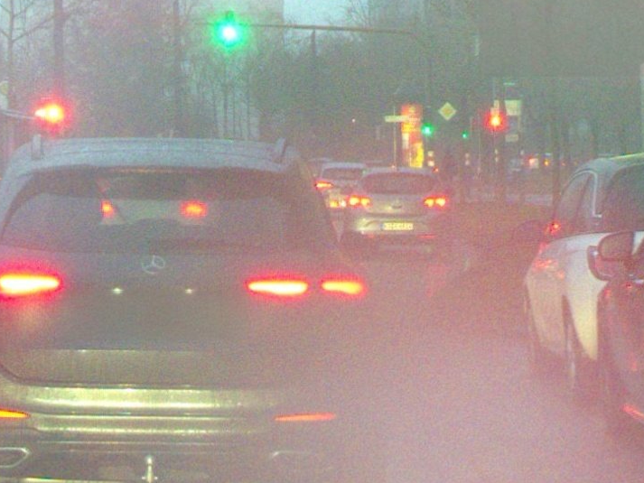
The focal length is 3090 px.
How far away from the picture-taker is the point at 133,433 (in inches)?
445

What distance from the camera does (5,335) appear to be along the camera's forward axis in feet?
37.4

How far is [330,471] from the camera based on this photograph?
11.4m

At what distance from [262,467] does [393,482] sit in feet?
1.61

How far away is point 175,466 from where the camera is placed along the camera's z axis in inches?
445

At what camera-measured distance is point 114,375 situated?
11300 millimetres

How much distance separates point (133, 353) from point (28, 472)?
0.58 metres

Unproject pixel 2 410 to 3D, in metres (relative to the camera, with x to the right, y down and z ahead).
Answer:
(-1.17, 0.61, 11.28)

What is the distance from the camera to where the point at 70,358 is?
37.0ft

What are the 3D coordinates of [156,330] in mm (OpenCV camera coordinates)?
(-607, 326, 11361)

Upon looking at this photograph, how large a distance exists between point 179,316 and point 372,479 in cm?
92

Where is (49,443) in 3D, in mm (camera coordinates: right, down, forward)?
(-998, 735, 11287)

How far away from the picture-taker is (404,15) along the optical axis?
28533 millimetres

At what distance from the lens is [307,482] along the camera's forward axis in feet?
37.1

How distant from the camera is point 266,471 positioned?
37.0ft

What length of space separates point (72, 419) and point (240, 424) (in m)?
0.62

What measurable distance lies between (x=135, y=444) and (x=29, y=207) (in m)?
0.97

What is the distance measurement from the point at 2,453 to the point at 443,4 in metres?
17.7
